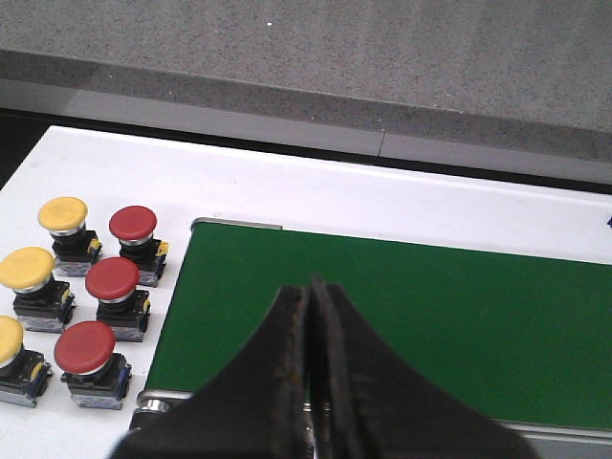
Query: Compute the depth of pixel [564, 440] in camera coordinates. Measure in cm.
Result: 32.6 cm
Query: Compute the depth of pixel [365, 177] in camera coordinates. Measure in cm.
Result: 58.1 cm
Query: Compute the depth of pixel [236, 88] in camera coordinates. Measure in cm.
Result: 53.4 cm
